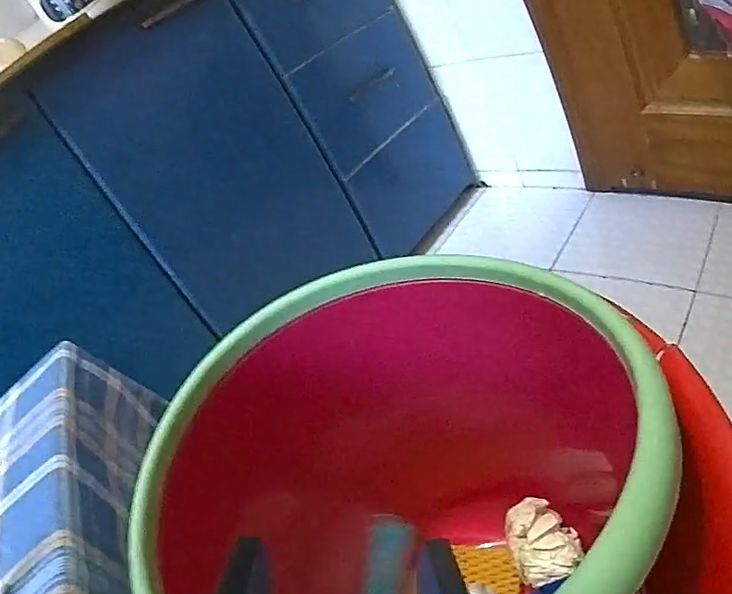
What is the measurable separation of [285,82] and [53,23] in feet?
1.443

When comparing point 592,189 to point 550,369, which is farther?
point 592,189

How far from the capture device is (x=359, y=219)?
3.743 feet

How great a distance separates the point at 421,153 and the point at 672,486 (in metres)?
1.171

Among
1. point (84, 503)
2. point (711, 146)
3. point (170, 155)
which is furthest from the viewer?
point (711, 146)

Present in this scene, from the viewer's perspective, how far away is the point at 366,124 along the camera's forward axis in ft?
3.697

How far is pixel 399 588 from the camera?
14.53 inches

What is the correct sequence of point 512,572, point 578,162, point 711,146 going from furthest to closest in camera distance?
point 578,162, point 711,146, point 512,572

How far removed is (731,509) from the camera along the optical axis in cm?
18.1

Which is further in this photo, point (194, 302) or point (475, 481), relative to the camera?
point (194, 302)

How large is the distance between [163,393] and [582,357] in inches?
29.66

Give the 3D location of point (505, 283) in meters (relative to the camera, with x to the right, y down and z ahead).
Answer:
(0.070, -0.008, 0.283)

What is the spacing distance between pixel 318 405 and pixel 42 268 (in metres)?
0.570

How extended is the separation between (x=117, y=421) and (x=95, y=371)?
0.058 metres

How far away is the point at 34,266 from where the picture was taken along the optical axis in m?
0.697

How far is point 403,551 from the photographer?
0.390m

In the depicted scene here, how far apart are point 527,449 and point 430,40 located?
3.568 feet

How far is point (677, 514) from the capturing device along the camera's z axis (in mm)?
216

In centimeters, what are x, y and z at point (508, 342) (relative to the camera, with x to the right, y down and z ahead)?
(7.7, 2.3, 30.1)

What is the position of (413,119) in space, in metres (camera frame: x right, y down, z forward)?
(0.106, -0.400, 1.226)

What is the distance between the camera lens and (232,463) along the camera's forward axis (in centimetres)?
30.5

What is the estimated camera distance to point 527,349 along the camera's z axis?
294 mm
